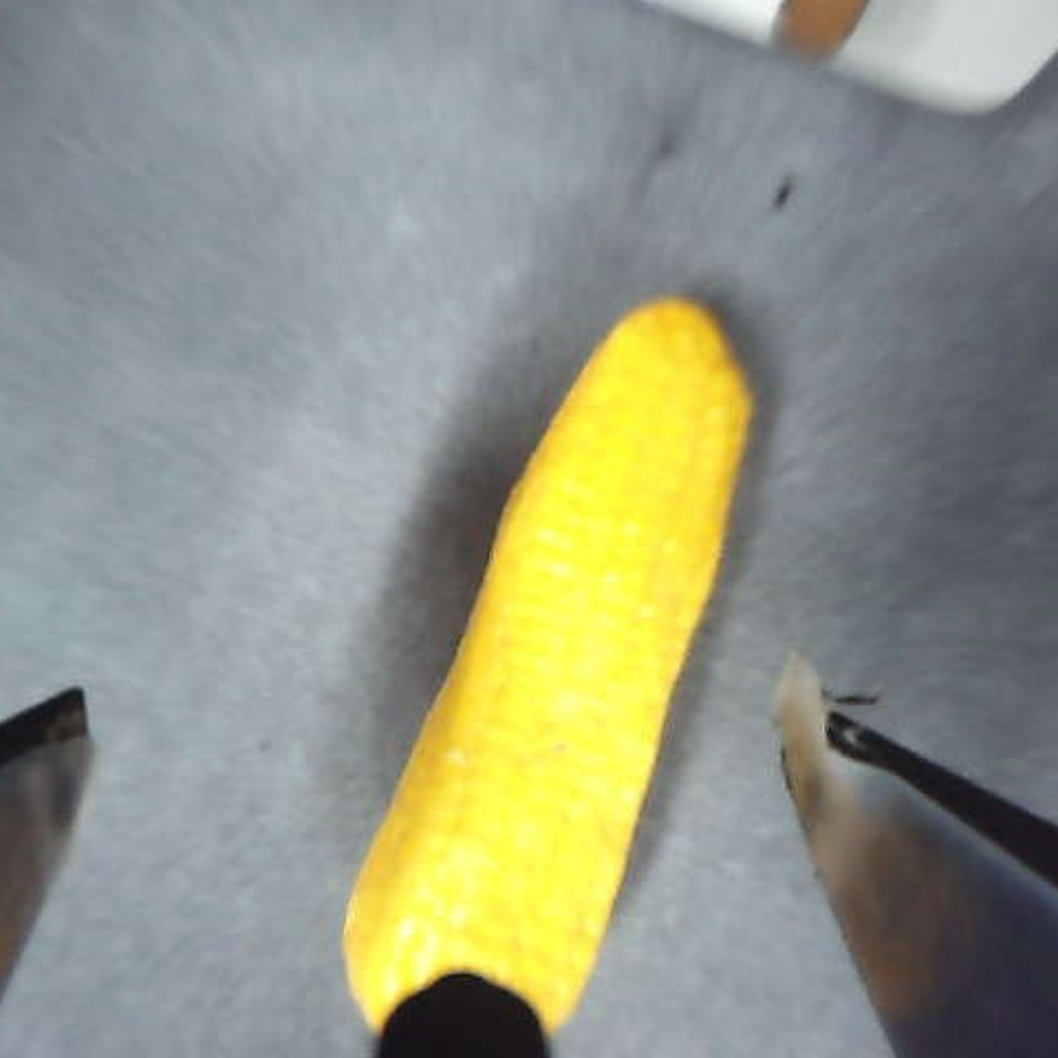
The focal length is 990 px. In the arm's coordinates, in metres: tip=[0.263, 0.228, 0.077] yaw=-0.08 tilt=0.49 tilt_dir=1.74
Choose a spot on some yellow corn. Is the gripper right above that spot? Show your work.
Yellow corn: at (497, 860)
Spot straight below the gripper: (469, 699)
Offset right in the picture ≈ 0.006 m
Offset up in the picture ≈ -0.025 m
Picture right, in the arm's axes = (cos(yaw), sin(yaw)) = (cos(-0.08), sin(-0.08)) = (0.997, -0.080)
Picture up, in the arm's axes = (-sin(yaw), cos(yaw)) = (0.080, 0.997)
Move = offset right × picture right + offset up × picture up = 0.006 × (0.997, -0.080) + (-0.025) × (0.080, 0.997) = (0.004, -0.025) m
Target = tip + move = (0.263, 0.228) + (0.004, -0.025) = (0.267, 0.203) m
Distance to move = √(0.004² + (-0.025)²) = 0.025 m
Lined up (within 0.02 m)? 0.025 ≥ 0.02, so no
